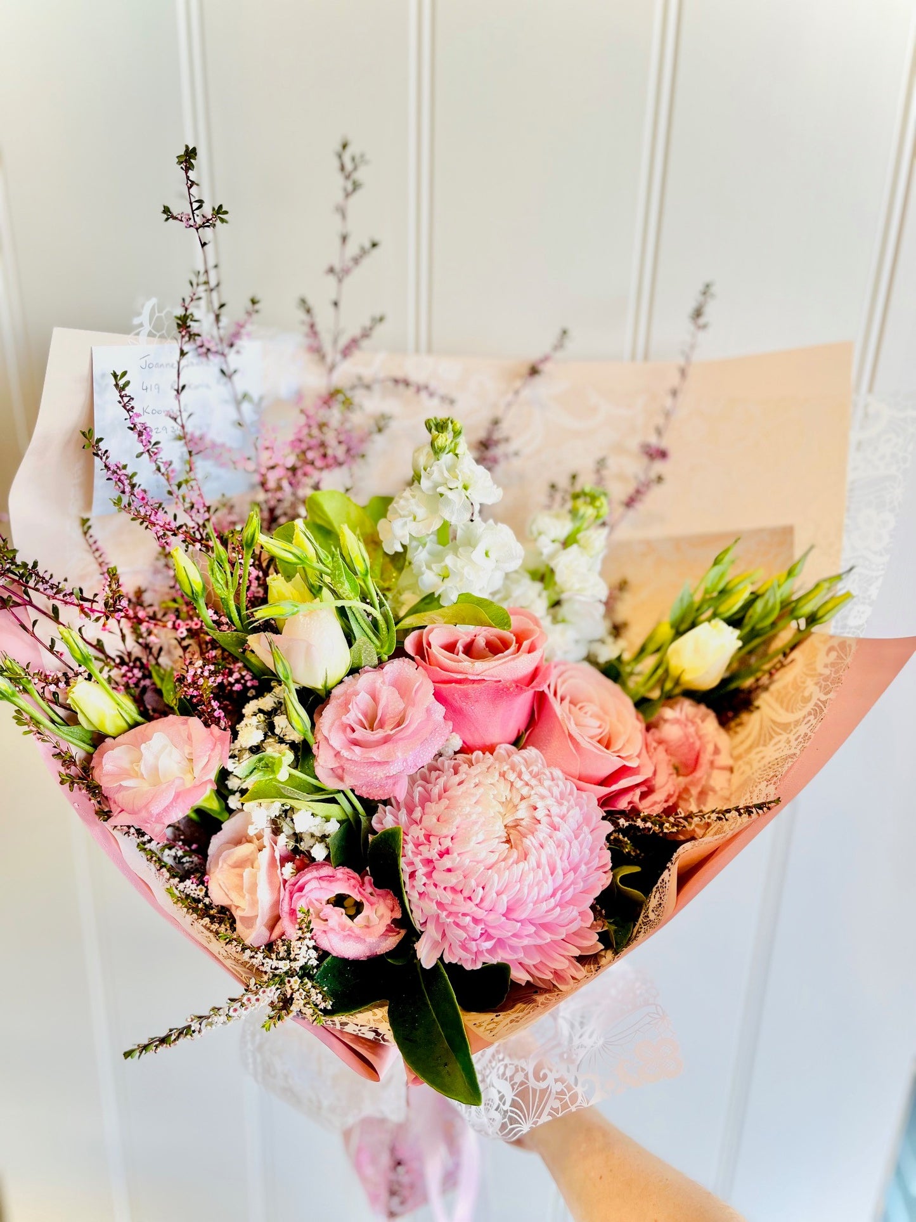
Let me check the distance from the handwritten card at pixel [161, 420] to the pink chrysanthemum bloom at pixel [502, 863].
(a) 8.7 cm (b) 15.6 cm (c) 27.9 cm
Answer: c
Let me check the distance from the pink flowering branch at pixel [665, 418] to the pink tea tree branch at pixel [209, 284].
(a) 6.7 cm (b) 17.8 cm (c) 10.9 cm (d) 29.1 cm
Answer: d
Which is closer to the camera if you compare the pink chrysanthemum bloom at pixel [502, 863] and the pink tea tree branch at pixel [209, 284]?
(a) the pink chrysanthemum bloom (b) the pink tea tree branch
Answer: a
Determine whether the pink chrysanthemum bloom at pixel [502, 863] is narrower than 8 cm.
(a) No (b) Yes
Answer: a
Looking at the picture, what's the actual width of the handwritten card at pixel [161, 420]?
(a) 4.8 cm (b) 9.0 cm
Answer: b
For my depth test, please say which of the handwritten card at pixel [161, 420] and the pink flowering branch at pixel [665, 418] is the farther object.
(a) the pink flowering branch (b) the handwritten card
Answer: a
